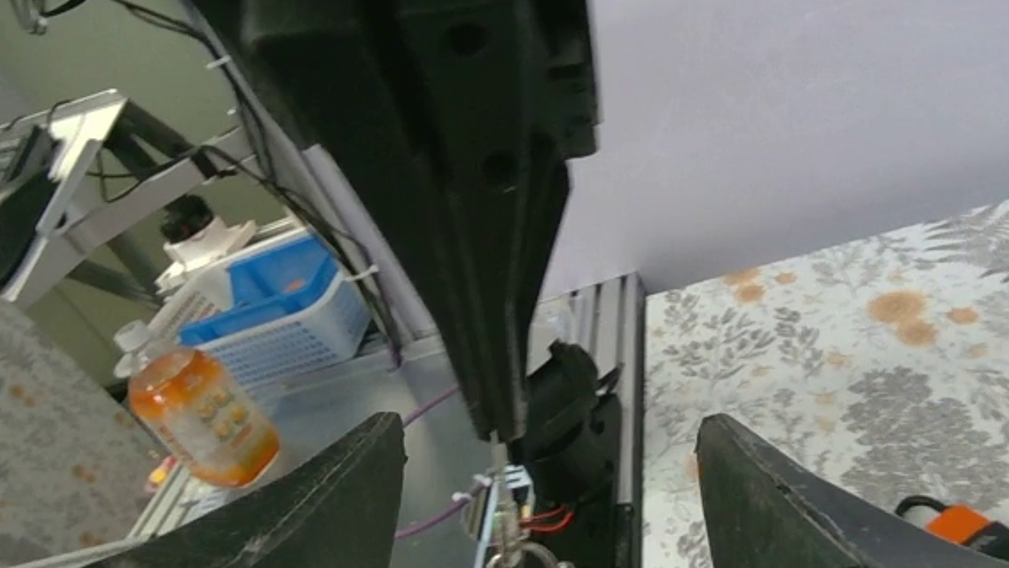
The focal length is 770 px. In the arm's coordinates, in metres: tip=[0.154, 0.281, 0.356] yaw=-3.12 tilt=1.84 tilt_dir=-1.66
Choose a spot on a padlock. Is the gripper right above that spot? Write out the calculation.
Padlock: pixel (958, 519)
Going straight down, the gripper lands: below the picture
Error right in the picture ≈ 0.133 m
Error up in the picture ≈ 0.209 m
Picture right, in the arm's axes = (cos(yaw), sin(yaw)) = (cos(-3.12), sin(-3.12)) = (-1.000, -0.022)
Picture up, in the arm's axes = (-sin(yaw), cos(yaw)) = (0.022, -1.000)
Move = error right × picture right + error up × picture up = 0.133 × (-1.000, -0.022) + 0.209 × (0.022, -1.000) = (-0.128, -0.212) m
Goal = tip + move = (0.154, 0.281) + (-0.128, -0.212) = (0.026, 0.069) m
Length of the move = √((-0.128)² + (-0.212)²) = 0.248 m
Lined up (within 0.02 m)? 0.248 ≥ 0.02, so no
